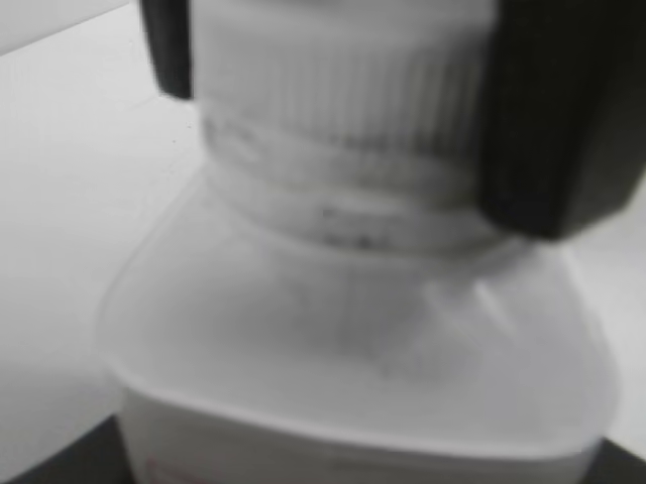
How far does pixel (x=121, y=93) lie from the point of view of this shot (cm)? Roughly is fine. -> Around 35 centimeters
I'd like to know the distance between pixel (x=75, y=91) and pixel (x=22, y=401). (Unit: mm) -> Around 258 millimeters
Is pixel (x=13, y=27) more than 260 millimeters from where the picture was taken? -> Yes
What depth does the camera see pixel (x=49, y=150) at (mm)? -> Around 278 millimeters
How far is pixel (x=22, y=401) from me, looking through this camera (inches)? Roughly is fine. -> Around 6 inches
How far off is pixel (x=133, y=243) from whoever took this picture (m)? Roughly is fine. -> Around 0.21 meters
